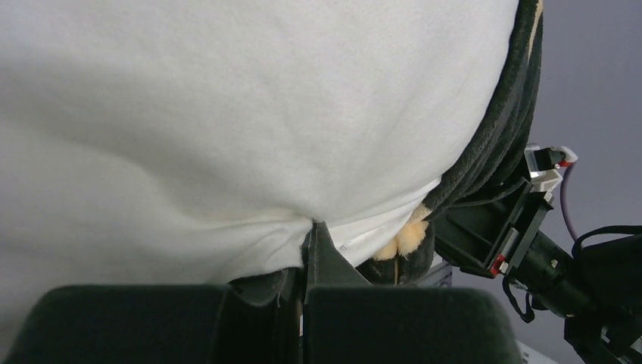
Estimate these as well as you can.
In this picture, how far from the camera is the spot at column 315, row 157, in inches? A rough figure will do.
5
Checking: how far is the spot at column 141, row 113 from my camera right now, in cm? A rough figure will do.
9
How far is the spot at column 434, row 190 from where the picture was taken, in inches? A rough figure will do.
8
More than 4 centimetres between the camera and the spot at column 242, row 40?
yes
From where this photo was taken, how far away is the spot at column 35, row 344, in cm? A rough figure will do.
3
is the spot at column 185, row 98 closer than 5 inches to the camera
yes
